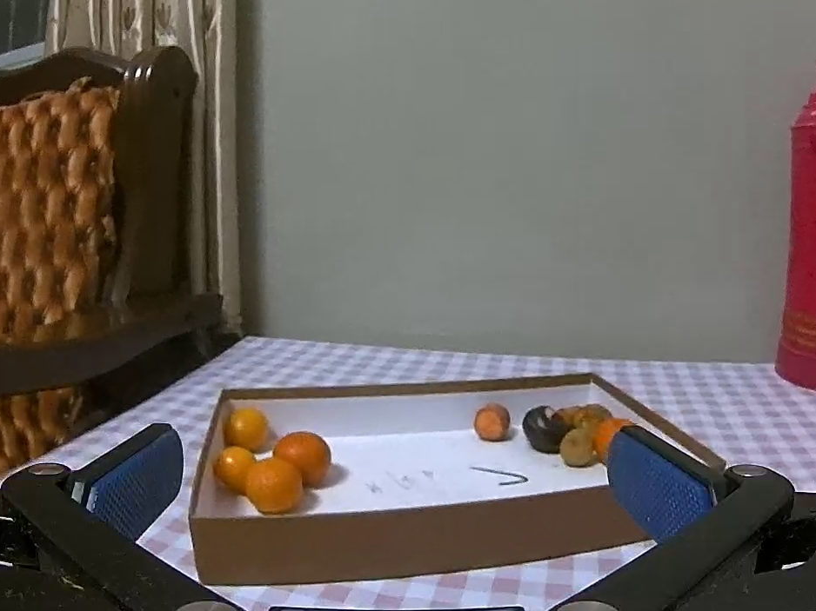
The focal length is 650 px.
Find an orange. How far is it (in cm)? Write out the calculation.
Position in the image: (308, 452)
Edge pixels: (285, 435), (325, 473)
Size in the image = sqrt((325 - 285)^2 + (473 - 435)^2) = 55 px
Actual size: about 3.9 cm
Depth = focal length * actual size / size in the image = 650 * 3.9 / 55 = 46.1 cm
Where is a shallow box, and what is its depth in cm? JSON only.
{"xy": [424, 487], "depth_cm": 45.1}
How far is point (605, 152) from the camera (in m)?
0.78
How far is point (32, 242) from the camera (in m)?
0.76
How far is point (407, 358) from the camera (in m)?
0.79
